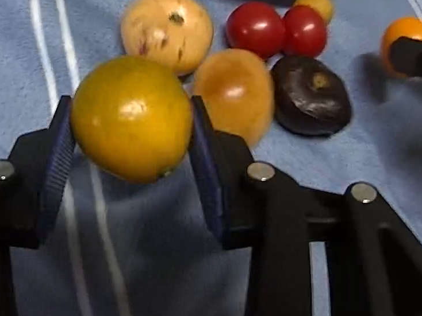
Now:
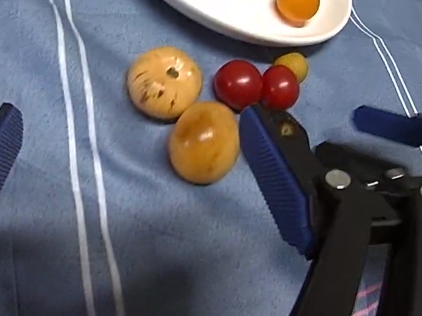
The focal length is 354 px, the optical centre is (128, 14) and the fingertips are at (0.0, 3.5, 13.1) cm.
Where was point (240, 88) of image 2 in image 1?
[258, 34]
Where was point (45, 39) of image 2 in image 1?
out of view
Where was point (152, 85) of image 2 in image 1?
[153, 34]
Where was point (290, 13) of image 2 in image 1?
out of view
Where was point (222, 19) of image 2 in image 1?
out of view
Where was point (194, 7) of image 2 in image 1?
out of view
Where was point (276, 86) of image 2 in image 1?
[300, 30]
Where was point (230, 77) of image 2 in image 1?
[245, 23]
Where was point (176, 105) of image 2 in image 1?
[185, 56]
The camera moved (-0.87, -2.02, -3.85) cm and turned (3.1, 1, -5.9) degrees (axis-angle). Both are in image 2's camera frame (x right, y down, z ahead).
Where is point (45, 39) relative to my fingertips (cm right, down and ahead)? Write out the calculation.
Same point in image 1: out of view, so can't triangulate
Depth by eye ≈ 21.4 cm
Right of the camera ≈ -5.2 cm
Down from the camera ≈ 1.5 cm
Offset = (right, down, depth) − fingertips = (-5.2, 1.5, 21.4) − (0.0, 3.5, 13.1) = (-5.2, -2.0, 8.3) cm
Would closing now pinch that exact spot? no
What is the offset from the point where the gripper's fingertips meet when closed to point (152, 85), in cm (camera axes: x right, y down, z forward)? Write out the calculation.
Same point in image 1: (153, 34)
Lens distortion: small
Without the rotation = (153, 34) rotated by (-3.1, -1, 5.9) degrees = (144, 55)
Disparity in y = 55 − 85 = -30 px
Pixels from centre = 55 − 14 = 41 px
Depth = (focal length × move down − pixels from centre × move ahead) ÷ disparity = (354 × (-2.02) − 41 × (-3.85)) ÷ (-30) = (-715.08 − (-157.85)) ÷ (-30) = -557.23 ÷ (-30) = 18.6 cm
Right of the camera = (x − centre x) × depth ÷ focal length = (152 − 128) × 18.6 ÷ 354 = 1.3 cm
Down from the camera = (y − centre y) × depth ÷ focal length = (85 − 14) × 18.6 ÷ 354 = 3.7 cm
Offset = (right, down, depth) − fingertips = (1.3, 3.7, 18.6) − (0.0, 3.5, 13.1) = (1.3, 0.2, 5.5) cm
Would closing now pinch that exact spot? no
